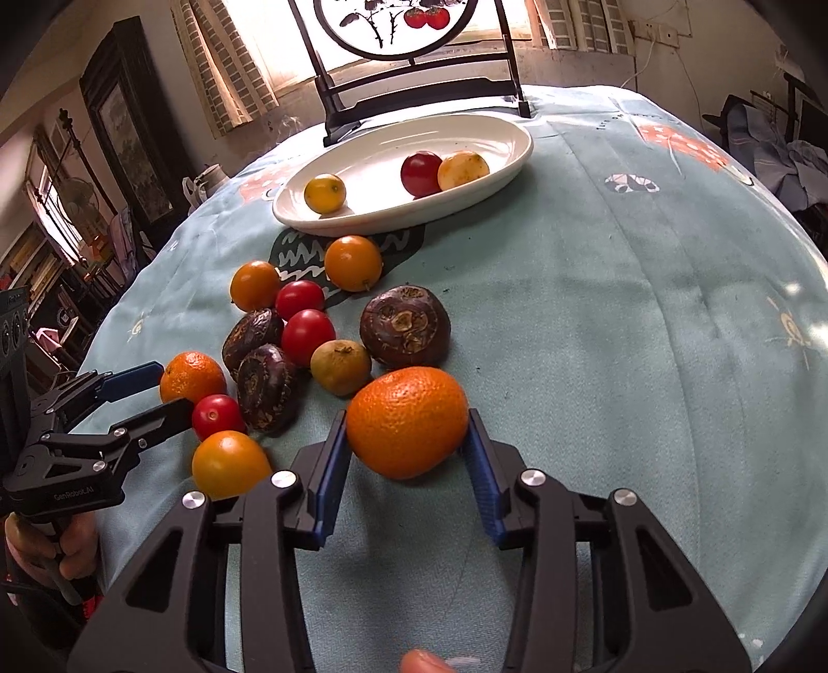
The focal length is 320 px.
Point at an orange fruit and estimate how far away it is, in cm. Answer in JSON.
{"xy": [407, 421], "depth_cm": 9.5}
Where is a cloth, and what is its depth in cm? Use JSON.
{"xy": [636, 302], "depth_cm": 13.0}
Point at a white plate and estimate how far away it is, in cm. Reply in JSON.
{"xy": [366, 162], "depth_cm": 34.5}
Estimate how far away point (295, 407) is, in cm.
14.3
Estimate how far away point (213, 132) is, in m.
0.950
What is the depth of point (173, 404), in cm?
13.2
